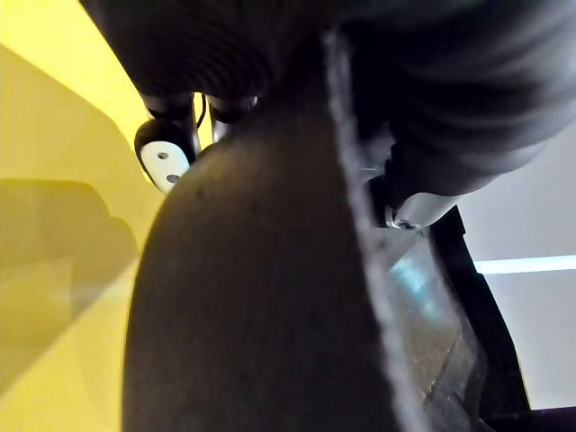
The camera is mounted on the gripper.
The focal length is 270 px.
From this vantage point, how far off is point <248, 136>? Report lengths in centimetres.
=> 6.6 centimetres
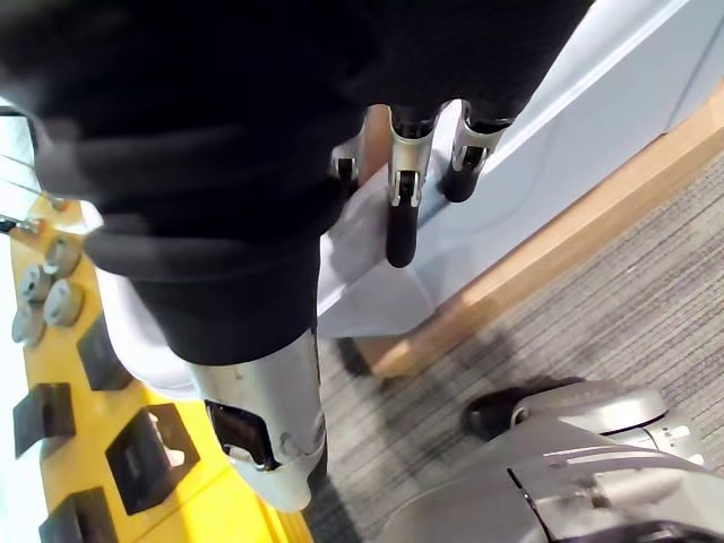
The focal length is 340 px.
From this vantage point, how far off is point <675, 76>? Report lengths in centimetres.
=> 26.8 centimetres
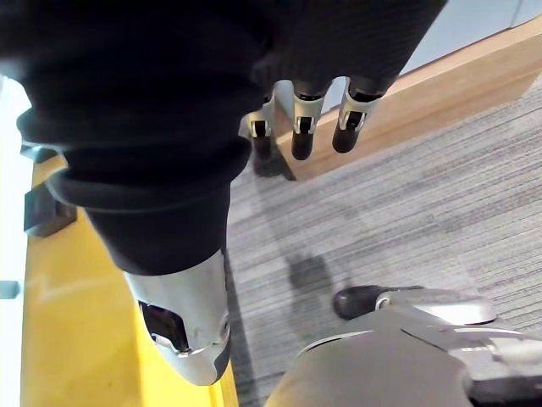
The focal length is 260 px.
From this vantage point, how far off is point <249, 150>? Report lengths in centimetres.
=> 6.6 centimetres
